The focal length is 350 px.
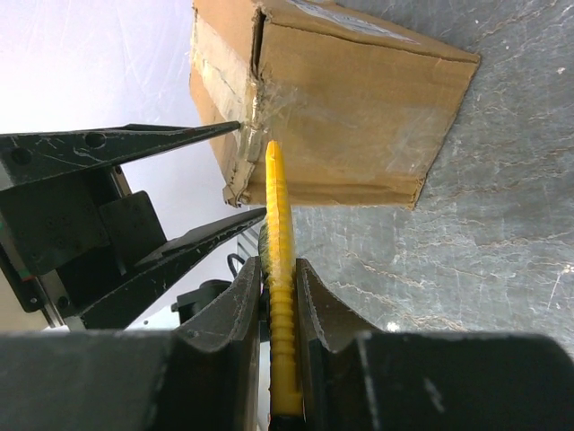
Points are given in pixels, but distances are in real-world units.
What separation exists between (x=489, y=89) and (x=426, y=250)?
0.114 meters

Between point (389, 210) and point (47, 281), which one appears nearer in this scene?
point (47, 281)

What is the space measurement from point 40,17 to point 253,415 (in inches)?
27.35

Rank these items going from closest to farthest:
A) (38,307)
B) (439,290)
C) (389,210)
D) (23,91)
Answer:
(38,307) < (439,290) < (389,210) < (23,91)

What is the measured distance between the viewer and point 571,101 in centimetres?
16.5

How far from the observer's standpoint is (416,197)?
0.850ft

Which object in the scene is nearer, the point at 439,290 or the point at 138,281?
the point at 138,281

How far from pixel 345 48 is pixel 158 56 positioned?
0.550 m

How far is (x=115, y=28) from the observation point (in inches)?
23.00

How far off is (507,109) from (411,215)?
99mm

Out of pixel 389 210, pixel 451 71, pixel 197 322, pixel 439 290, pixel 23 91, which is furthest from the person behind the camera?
pixel 23 91

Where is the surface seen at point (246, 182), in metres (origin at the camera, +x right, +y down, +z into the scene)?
(-0.023, -0.019, 0.204)

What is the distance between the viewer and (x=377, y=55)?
0.596 feet

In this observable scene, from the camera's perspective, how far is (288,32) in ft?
0.533

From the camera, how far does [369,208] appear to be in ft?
1.045

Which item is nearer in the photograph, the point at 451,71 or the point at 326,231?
the point at 451,71

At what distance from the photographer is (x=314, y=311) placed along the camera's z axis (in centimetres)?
8.8

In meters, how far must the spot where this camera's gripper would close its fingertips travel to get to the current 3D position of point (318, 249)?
0.269

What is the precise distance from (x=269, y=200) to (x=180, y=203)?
596mm

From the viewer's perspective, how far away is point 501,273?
7.97 inches

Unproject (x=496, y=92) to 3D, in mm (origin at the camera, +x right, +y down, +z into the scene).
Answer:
(121, -71, 199)

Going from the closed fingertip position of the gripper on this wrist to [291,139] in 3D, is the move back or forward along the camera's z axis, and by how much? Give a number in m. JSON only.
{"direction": "forward", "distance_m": 0.050}

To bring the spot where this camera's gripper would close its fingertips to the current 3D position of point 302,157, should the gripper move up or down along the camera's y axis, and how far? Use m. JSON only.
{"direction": "up", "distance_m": 0.056}

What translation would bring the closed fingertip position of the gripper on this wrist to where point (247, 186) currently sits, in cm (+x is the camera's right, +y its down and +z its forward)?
(-2.1, -3.8, 5.8)

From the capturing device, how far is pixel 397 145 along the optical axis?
224mm

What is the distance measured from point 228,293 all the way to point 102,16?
655 mm

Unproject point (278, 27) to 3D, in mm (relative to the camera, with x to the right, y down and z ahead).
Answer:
(-3, -87, 160)
